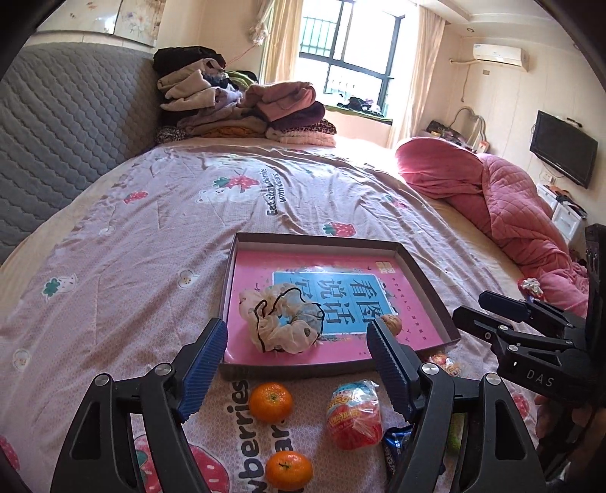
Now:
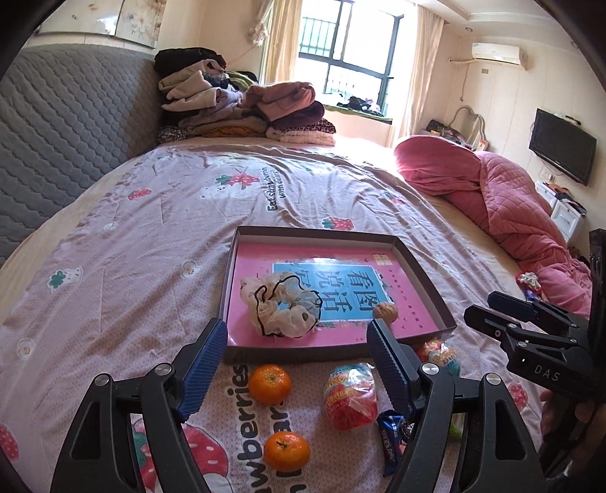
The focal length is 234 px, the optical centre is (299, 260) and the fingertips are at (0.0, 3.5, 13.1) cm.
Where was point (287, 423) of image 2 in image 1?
[288, 441]
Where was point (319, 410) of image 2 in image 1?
[321, 428]
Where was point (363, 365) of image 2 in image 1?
[366, 383]
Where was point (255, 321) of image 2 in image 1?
[255, 338]
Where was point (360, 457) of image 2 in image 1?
[362, 473]
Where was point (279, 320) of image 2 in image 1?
[280, 336]
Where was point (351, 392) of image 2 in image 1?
[355, 413]
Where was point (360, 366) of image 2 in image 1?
[364, 385]
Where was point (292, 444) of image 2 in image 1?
[295, 464]
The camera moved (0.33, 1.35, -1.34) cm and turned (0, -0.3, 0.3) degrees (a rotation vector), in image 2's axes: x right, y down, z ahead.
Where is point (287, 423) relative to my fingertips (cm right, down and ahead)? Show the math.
Same point in image 1: (288, 441)
Lens distortion: too large to triangulate
Estimated depth ≈ 18.1 cm
Right of the camera ≈ -1.1 cm
Down from the camera ≈ 15.3 cm
From the fingertips = (right, down, depth) − fingertips = (-1.1, 15.3, 18.1) − (0.0, 3.5, 13.1) = (-1.1, 11.8, 5.0) cm
Would closing now pinch that exact spot? no
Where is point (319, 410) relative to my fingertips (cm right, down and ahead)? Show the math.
Same point in image 1: (321, 428)
Lens distortion: too large to triangulate
Estimated depth ≈ 19.5 cm
Right of the camera ≈ 2.0 cm
Down from the camera ≈ 14.7 cm
From the fingertips = (right, down, depth) − fingertips = (2.0, 14.7, 19.5) − (0.0, 3.5, 13.1) = (2.0, 11.2, 6.4) cm
Would closing now pinch that exact spot? no
